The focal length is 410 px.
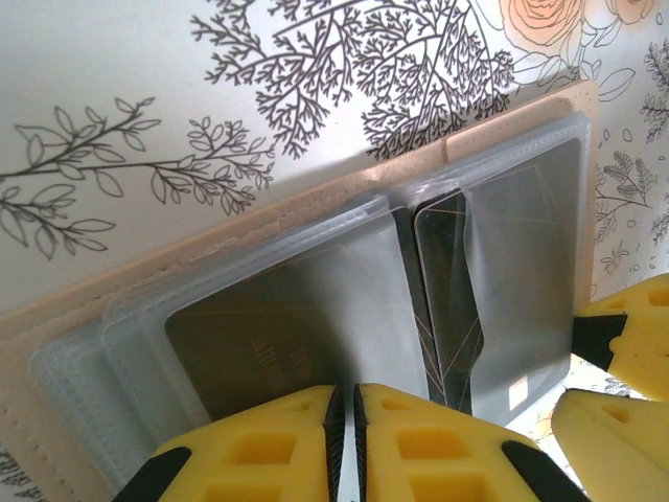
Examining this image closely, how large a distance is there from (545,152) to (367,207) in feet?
0.186

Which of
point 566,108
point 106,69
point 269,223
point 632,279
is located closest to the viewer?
point 106,69

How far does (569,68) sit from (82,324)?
139mm

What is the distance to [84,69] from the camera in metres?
0.063

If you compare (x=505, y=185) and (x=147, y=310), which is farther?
(x=505, y=185)

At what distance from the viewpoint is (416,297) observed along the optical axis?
0.097 metres

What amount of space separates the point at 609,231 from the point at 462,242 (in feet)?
0.291

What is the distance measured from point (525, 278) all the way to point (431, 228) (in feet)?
0.138

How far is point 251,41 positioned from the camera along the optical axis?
0.074 m

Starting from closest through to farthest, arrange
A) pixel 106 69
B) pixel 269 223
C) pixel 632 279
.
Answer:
pixel 106 69 < pixel 269 223 < pixel 632 279

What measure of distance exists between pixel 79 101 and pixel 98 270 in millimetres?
28

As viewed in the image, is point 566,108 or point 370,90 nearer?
point 370,90

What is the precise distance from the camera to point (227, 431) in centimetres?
6.7

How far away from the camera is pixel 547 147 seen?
11.0 centimetres

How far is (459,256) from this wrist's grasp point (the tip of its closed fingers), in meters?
0.044

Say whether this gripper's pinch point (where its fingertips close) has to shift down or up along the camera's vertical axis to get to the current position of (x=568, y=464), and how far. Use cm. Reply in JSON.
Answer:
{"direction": "down", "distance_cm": 6.5}

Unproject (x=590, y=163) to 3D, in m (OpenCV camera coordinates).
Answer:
(0.084, -0.029, 0.135)

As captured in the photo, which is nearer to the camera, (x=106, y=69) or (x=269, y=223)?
(x=106, y=69)

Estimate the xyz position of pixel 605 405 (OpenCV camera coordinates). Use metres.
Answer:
(0.066, 0.038, 0.099)

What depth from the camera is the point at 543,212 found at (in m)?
0.115

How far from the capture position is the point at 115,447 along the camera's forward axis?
0.079 m

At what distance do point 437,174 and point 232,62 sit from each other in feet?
0.168

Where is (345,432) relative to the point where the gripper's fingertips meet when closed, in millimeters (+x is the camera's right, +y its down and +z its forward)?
(0, 11, 8)

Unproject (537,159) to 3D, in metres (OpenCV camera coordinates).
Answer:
(0.054, -0.025, 0.109)

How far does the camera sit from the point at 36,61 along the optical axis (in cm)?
6.0

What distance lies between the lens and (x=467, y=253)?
10.2 centimetres

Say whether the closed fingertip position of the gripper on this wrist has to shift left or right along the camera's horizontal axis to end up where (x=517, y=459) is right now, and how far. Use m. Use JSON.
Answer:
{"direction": "right", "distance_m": 0.024}
